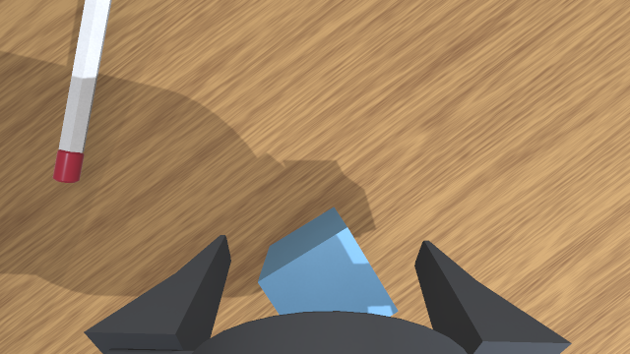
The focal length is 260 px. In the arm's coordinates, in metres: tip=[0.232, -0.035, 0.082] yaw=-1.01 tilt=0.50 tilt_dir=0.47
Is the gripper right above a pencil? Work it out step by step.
Pencil: pixel (82, 90)
Spot straight below the gripper: (320, 236)
Error right in the image ≈ -0.109 m
Error up in the image ≈ 0.067 m
Image right, in the arm's axes = (cos(yaw), sin(yaw)) = (cos(-1.01), sin(-1.01)) = (0.532, -0.847)
Image up, in the arm's axes = (-sin(yaw), cos(yaw)) = (0.847, 0.532)
Move = error right × image right + error up × image up = -0.109 × (0.532, -0.847) + 0.067 × (0.847, 0.532) = (-0.001, 0.128) m
New position = tip + move = (0.232, -0.035) + (-0.001, 0.128) = (0.231, 0.093) m
Length of the move = √((-0.001)² + 0.128²) = 0.128 m
Lined up (within 0.02 m)? 0.128 ≥ 0.02, so no
